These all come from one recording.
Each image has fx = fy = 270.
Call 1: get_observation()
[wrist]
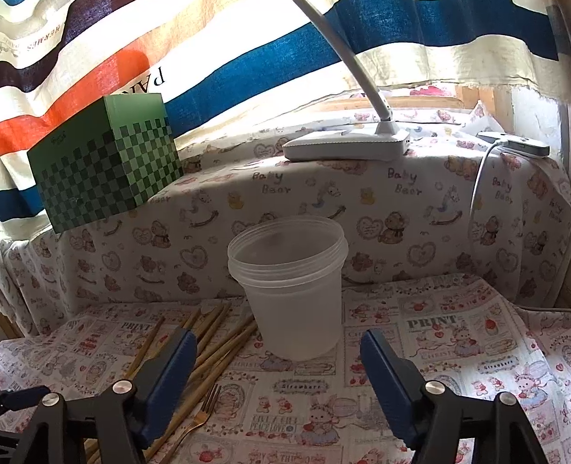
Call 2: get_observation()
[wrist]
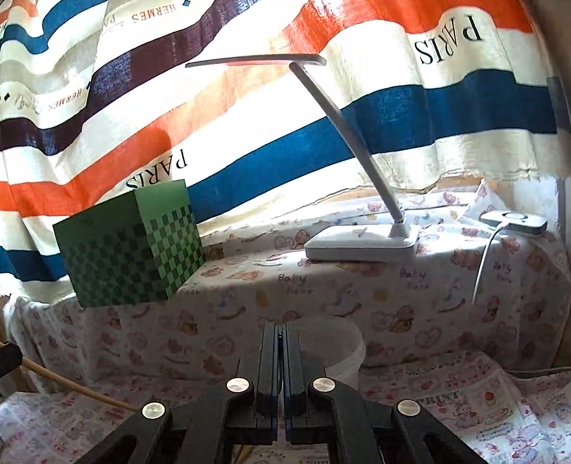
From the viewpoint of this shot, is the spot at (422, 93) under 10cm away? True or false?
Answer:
false
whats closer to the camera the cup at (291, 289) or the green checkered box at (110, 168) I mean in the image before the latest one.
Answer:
the cup
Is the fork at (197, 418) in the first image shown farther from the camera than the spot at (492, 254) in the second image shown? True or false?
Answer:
false
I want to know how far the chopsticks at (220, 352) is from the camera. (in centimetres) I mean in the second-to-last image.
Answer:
roughly 24.0cm
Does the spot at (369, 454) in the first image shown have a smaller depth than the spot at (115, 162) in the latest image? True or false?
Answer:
true
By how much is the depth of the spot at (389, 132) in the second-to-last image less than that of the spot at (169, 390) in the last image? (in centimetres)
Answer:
7.8cm
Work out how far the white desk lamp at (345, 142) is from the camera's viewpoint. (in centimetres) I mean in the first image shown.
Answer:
roughly 24.8cm
